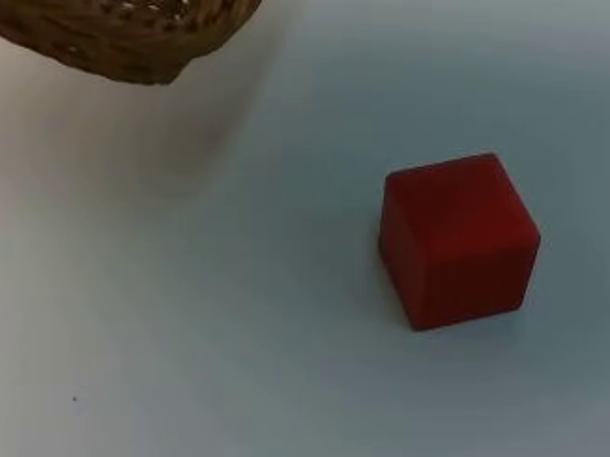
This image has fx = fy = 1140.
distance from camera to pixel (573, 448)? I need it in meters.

0.447 m

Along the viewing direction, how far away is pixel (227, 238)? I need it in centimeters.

51.6 cm

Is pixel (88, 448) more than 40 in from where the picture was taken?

no

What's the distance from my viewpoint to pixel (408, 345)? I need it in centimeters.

47.8 cm

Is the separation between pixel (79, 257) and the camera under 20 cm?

no

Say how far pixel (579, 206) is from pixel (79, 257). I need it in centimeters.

23.1 cm

